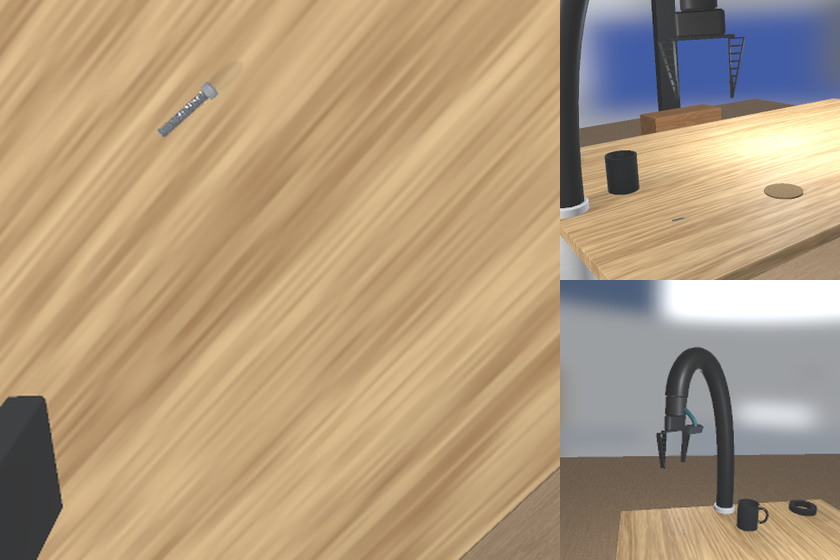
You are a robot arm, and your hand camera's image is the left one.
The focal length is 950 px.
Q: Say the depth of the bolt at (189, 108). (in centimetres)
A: Somewhere near 36.4 centimetres.
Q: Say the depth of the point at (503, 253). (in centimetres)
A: Somewhere near 38.2 centimetres.
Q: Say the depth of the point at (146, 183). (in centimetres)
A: Somewhere near 37.9 centimetres.
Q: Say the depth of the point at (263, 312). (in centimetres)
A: Somewhere near 39.4 centimetres.
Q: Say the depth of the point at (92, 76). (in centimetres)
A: Somewhere near 36.6 centimetres.
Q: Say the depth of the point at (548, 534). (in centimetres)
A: Somewhere near 139.7 centimetres.
